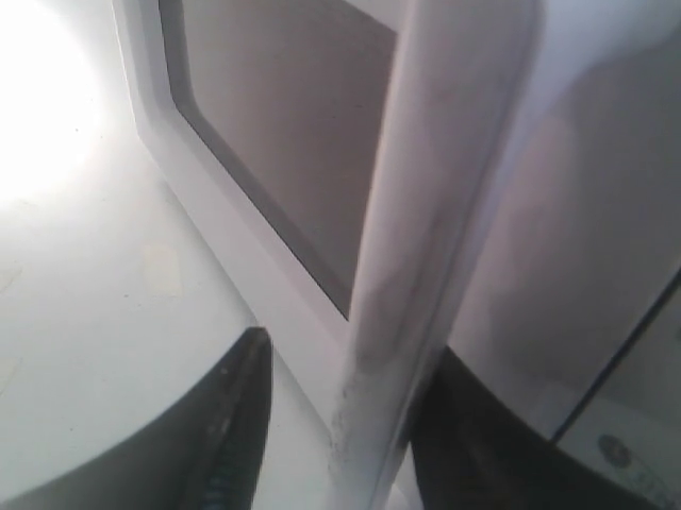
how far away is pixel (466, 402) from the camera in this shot Approximately 0.087 m.
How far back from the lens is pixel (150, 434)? 0.076 m, roughly.
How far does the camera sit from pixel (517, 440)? I'd say 0.077 m.
